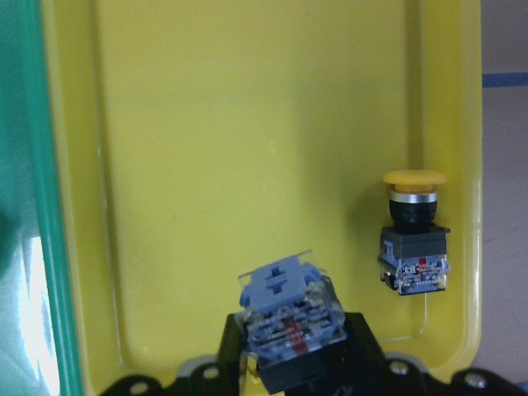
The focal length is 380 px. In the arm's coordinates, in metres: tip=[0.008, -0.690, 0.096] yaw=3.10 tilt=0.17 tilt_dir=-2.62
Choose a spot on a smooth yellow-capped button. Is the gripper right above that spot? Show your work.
Smooth yellow-capped button: pixel (409, 181)
Where the gripper would land: (293, 336)
Error right in the picture: about 0.089 m
Error up in the picture: about 0.064 m
Picture right, in the arm's axes = (cos(yaw), sin(yaw)) = (cos(3.10), sin(3.10)) = (-0.999, 0.042)
Picture up, in the arm's axes = (-sin(yaw), cos(yaw)) = (-0.042, -0.999)
Move = error right * picture right + error up * picture up = 0.089 * (-0.999, 0.042) + 0.064 * (-0.042, -0.999) = (-0.092, -0.060) m
New position = tip + move = (0.008, -0.690) + (-0.092, -0.060) = (-0.084, -0.750) m
Distance to move = sqrt((-0.092)^2 + (-0.060)^2) = 0.110 m
Lined up (within 0.02 m)? 0.110 >= 0.02, so no
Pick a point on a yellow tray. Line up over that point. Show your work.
Yellow tray: pixel (229, 132)
Where the gripper would land: (293, 336)
Error right in the picture: about -0.020 m
Error up in the picture: about 0.098 m
Picture right, in the arm's axes = (cos(yaw), sin(yaw)) = (cos(3.10), sin(3.10)) = (-0.999, 0.042)
Picture up, in the arm's axes = (-sin(yaw), cos(yaw)) = (-0.042, -0.999)
Move = error right * picture right + error up * picture up = -0.020 * (-0.999, 0.042) + 0.098 * (-0.042, -0.999) = (0.016, -0.099) m
New position = tip + move = (0.008, -0.690) + (0.016, -0.099) = (0.024, -0.789) m
Distance to move = sqrt(0.016^2 + (-0.099)^2) = 0.100 m
Lined up before moving (within 0.02 m)? 0.100 >= 0.02, so no
